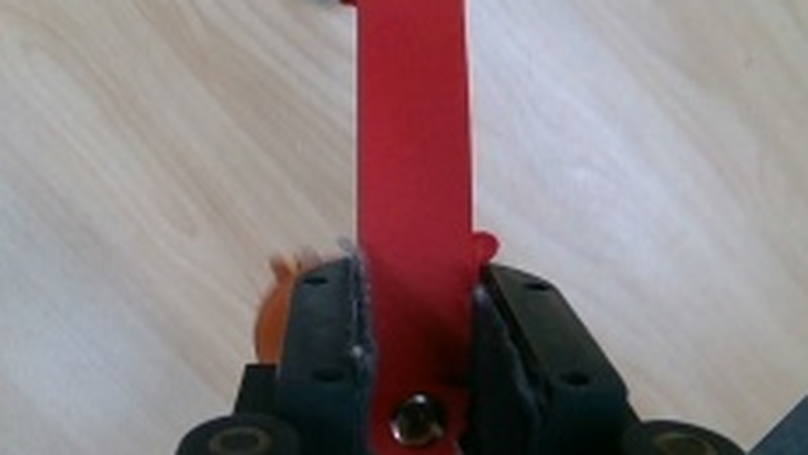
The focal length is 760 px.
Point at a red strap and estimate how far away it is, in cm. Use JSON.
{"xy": [414, 243], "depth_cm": 10.0}
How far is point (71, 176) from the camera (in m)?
0.328
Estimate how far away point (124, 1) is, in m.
0.321
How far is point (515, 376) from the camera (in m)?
0.082
